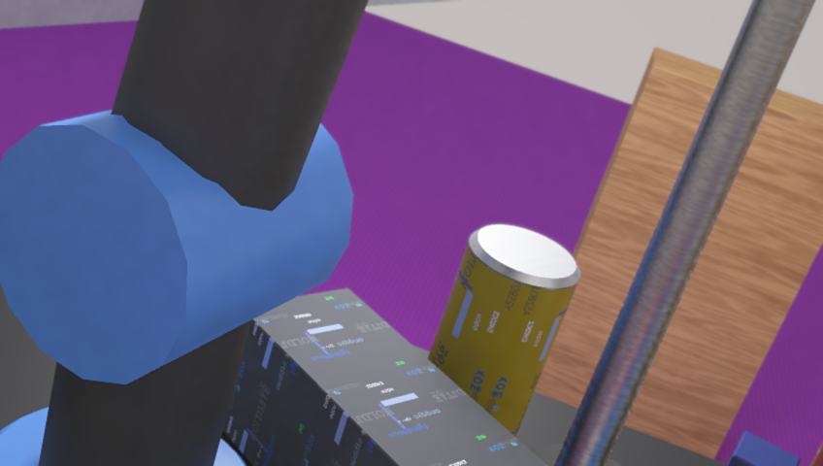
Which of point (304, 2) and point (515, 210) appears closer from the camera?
point (304, 2)

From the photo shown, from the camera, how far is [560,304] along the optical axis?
2.011 ft

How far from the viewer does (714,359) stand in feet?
7.725

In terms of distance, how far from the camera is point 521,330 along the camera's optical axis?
61.1 cm

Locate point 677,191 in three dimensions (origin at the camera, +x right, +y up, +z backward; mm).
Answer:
(80, 12, -333)

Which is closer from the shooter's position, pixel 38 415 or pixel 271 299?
pixel 271 299

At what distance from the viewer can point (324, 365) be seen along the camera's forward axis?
0.554m

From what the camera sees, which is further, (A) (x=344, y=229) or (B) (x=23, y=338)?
(B) (x=23, y=338)

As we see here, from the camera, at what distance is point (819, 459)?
65.0cm

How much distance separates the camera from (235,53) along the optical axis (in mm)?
367

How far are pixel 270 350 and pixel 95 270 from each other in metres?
0.180

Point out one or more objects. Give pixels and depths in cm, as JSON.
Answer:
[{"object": "can", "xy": [504, 318], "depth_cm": 60.8}]

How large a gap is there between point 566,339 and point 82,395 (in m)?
2.036

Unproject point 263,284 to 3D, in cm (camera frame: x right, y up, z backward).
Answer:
(-5.6, -2.0, -41.7)

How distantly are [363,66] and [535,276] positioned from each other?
3759 millimetres

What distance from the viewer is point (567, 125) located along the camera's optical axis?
14.324 ft

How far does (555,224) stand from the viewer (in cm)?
343.0

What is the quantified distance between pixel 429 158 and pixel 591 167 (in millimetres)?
705
